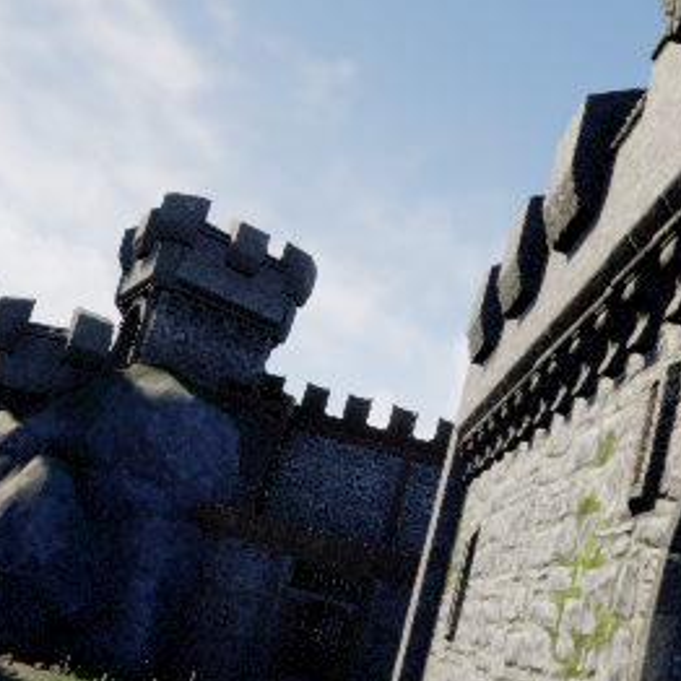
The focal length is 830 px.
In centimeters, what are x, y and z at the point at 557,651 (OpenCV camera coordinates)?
(260, 374, 951)

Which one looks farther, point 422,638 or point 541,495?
point 422,638

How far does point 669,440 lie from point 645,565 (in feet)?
4.13

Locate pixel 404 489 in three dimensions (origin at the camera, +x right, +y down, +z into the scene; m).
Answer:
(2.67, 6.45, 34.38)

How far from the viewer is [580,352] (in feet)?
38.1

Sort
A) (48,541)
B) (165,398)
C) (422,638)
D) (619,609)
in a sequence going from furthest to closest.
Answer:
1. (165,398)
2. (48,541)
3. (422,638)
4. (619,609)

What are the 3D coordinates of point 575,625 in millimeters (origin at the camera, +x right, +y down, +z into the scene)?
(2705, 3302, 9196)

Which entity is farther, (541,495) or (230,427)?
(230,427)

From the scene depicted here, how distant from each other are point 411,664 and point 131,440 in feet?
44.4

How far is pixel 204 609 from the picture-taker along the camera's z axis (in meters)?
25.9

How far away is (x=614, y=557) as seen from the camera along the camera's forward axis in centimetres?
860

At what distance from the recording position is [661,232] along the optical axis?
911cm

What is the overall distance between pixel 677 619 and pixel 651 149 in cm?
586

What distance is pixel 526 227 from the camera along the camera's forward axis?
50.8 feet

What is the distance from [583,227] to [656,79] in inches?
88.9

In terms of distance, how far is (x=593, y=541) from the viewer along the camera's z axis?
9.39 metres

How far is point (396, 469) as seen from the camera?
34.7m

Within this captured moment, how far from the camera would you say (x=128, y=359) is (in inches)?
1273

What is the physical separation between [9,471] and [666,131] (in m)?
22.6

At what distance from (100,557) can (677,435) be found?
66.8 ft

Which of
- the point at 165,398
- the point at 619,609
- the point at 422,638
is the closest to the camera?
the point at 619,609

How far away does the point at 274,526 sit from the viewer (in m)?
26.8
